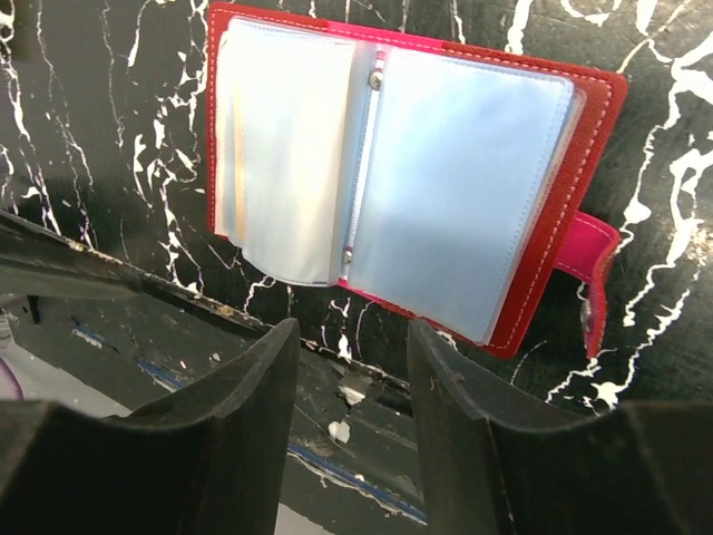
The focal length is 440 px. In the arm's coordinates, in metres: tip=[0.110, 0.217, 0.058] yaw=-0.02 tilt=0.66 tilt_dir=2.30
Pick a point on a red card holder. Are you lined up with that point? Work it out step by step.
Red card holder: at (568, 240)
Going straight down, the gripper lands at: (395, 290)
Gap right in the image ≈ 0.060 m
Gap up in the image ≈ 0.028 m
Image right, in the arm's axes = (cos(yaw), sin(yaw)) = (cos(-0.02), sin(-0.02)) = (1.000, -0.020)
Image up, in the arm's axes = (-sin(yaw), cos(yaw)) = (0.020, 1.000)
Move = gap right * image right + gap up * image up = 0.060 * (1.000, -0.020) + 0.028 * (0.020, 1.000) = (0.061, 0.027) m
New position = tip + move = (0.110, 0.217) + (0.061, 0.027) = (0.171, 0.244) m
Length of the move = sqrt(0.061^2 + 0.027^2) = 0.067 m
Lined up (within 0.02 m)? 0.067 >= 0.02, so no
